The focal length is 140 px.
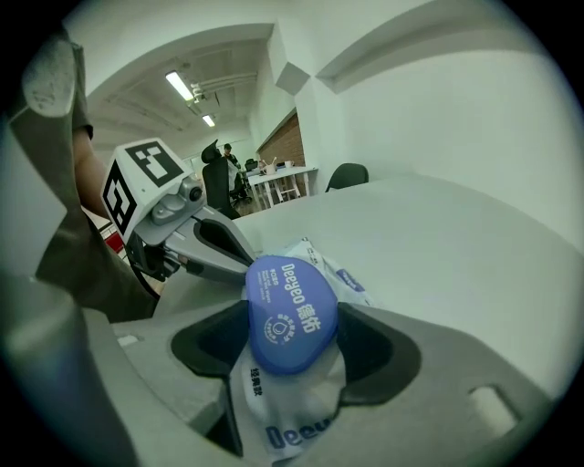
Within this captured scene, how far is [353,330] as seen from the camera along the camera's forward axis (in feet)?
0.202

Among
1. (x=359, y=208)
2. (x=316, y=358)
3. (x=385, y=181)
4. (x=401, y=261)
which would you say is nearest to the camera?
(x=316, y=358)

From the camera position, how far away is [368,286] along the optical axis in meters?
0.136

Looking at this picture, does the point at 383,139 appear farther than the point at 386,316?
Yes

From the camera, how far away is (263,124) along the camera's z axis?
2576 millimetres

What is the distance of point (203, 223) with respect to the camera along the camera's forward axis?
154 millimetres

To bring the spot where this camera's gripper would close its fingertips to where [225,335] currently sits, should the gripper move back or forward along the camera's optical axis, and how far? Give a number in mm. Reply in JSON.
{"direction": "back", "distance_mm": 43}

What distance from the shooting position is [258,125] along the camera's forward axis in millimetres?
2989

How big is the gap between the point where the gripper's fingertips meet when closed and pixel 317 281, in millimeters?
33

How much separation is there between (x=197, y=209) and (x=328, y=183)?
1.070 m

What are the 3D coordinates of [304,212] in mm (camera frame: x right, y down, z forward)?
(25, -53, 330)

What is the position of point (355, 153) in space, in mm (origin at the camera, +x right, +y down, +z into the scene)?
(446, -585, 872)

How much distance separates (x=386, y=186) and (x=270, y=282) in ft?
1.575

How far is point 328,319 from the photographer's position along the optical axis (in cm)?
9.9

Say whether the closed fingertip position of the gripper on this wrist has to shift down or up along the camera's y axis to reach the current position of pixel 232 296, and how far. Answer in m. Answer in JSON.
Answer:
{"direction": "down", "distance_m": 0.029}

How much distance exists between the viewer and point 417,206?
0.256 meters

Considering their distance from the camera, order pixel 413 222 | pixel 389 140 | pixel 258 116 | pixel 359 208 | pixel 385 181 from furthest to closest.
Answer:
pixel 258 116 > pixel 389 140 > pixel 385 181 > pixel 359 208 > pixel 413 222

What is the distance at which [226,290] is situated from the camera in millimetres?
171

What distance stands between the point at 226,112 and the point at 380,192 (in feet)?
19.255

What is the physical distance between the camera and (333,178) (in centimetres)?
93.3

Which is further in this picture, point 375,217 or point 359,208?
point 359,208

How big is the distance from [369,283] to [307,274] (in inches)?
2.95

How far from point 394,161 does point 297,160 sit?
1.660 m

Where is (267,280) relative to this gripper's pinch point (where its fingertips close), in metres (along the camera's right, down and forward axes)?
(-0.018, -0.009, 0.018)

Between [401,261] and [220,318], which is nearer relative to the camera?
[220,318]

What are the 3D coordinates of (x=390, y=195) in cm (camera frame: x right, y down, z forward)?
(26.7, -10.7, 33.2)

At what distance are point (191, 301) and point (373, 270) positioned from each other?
253 millimetres
